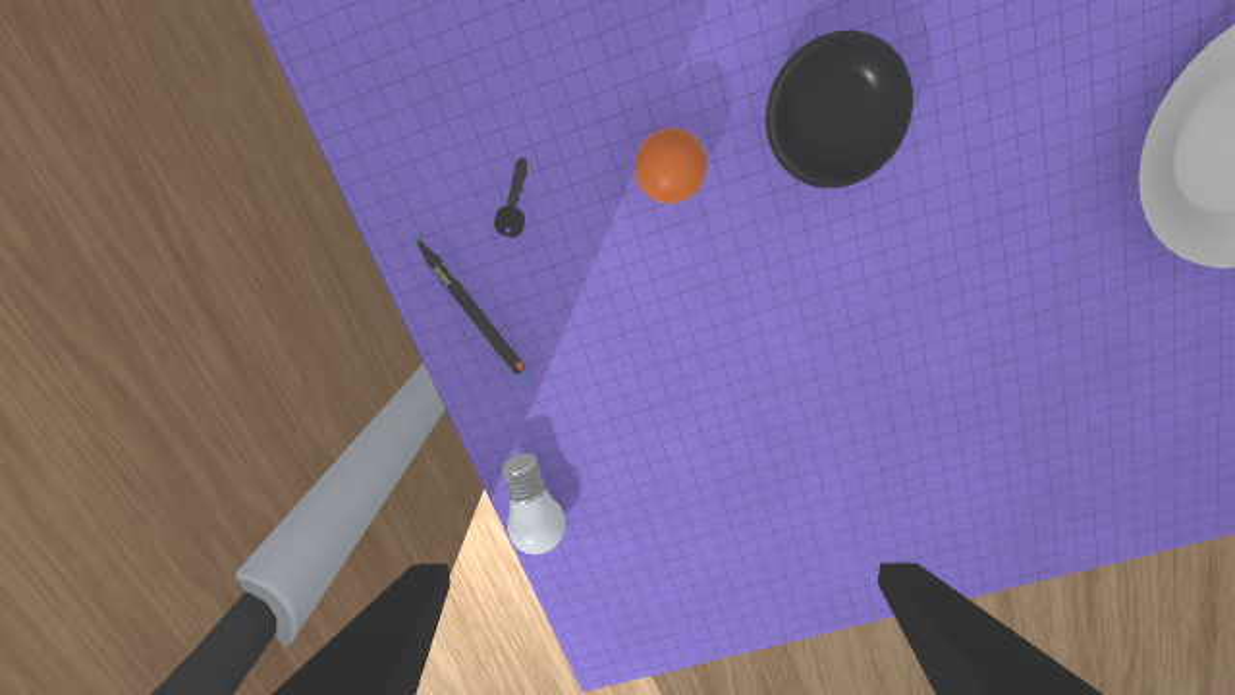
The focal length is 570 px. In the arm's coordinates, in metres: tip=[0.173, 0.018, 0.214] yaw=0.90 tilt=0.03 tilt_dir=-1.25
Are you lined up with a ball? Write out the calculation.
Ball: at (670, 165)
Spot straight below the gripper: (633, 259)
Offset right in the image ≈ 0.019 m
Offset up in the image ≈ 0.061 m
Image right, in the arm's axes = (cos(yaw), sin(yaw)) = (cos(0.90), sin(0.90)) = (0.622, 0.783)
Image up, in the arm's axes = (-sin(yaw), cos(yaw)) = (-0.783, 0.622)
Move = offset right × image right + offset up × image up = 0.019 × (0.622, 0.783) + 0.061 × (-0.783, 0.622) = (-0.036, 0.053) m
Target = tip + move = (0.173, 0.018) + (-0.036, 0.053) = (0.137, 0.071) m
Length of the move = √((-0.036)² + 0.053²) = 0.064 m
Lined up (within 0.02 m)? 0.064 ≥ 0.02, so no
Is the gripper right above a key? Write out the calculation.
Key: at (512, 211)
Spot straight below the gripper: (633, 259)
Offset right in the image ≈ -0.078 m
Offset up in the image ≈ 0.031 m
Image right, in the arm's axes = (cos(yaw), sin(yaw)) = (cos(0.90), sin(0.90)) = (0.622, 0.783)
Image up, in the arm's axes = (-sin(yaw), cos(yaw)) = (-0.783, 0.622)
Move = offset right × image right + offset up × image up = -0.078 × (0.622, 0.783) + 0.031 × (-0.783, 0.622) = (-0.073, -0.042) m
Target = tip + move = (0.173, 0.018) + (-0.073, -0.042) = (0.100, -0.024) m
Length of the move = √((-0.073)² + (-0.042)²) = 0.084 m
Lined up (within 0.02 m)? 0.084 ≥ 0.02, so no
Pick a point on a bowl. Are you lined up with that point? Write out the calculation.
Bowl: at (838, 109)
Spot straight below the gripper: (633, 259)
Offset right in the image ≈ 0.122 m
Offset up in the image ≈ 0.093 m
Image right, in the arm's axes = (cos(yaw), sin(yaw)) = (cos(0.90), sin(0.90)) = (0.622, 0.783)
Image up, in the arm's axes = (-sin(yaw), cos(yaw)) = (-0.783, 0.622)
Move = offset right × image right + offset up × image up = 0.122 × (0.622, 0.783) + 0.093 × (-0.783, 0.622) = (0.003, 0.153) m
Target = tip + move = (0.173, 0.018) + (0.003, 0.153) = (0.176, 0.171) m
Length of the move = √(0.003² + 0.153²) = 0.153 m
Lined up (within 0.02 m)? 0.153 ≥ 0.02, so no
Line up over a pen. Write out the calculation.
Pen: at (475, 315)
Spot straight below the gripper: (633, 259)
Offset right in the image ≈ -0.106 m
Offset up in the image ≈ -0.037 m
Image right, in the arm's axes = (cos(yaw), sin(yaw)) = (cos(0.90), sin(0.90)) = (0.622, 0.783)
Image up, in the arm's axes = (-sin(yaw), cos(yaw)) = (-0.783, 0.622)
Move = offset right × image right + offset up × image up = -0.106 × (0.622, 0.783) + (-0.037) × (-0.783, 0.622) = (-0.037, -0.106) m
Target = tip + move = (0.173, 0.018) + (-0.037, -0.106) = (0.136, -0.088) m
Length of the move = √((-0.037)² + (-0.106)²) = 0.112 m
Lined up already (within 0.02 m)? 0.112 ≥ 0.02, so no
